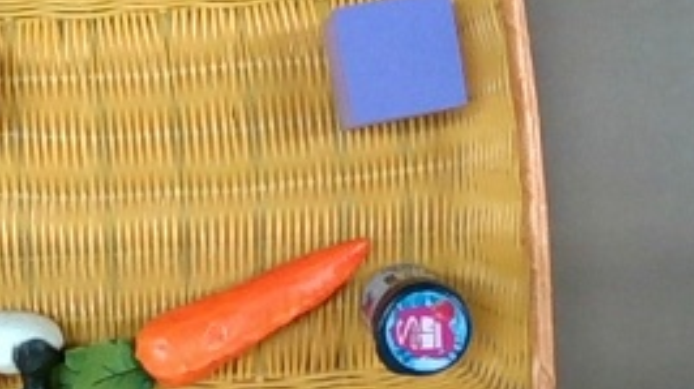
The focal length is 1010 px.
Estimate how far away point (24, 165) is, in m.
0.579
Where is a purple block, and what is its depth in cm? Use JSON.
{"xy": [395, 53], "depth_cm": 51.3}
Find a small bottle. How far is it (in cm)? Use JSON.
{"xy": [418, 319], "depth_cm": 50.1}
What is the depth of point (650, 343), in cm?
59.3
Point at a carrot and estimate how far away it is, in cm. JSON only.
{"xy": [223, 327], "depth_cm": 55.4}
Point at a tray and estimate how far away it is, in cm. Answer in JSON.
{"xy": [163, 157], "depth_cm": 58.1}
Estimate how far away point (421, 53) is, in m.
0.513
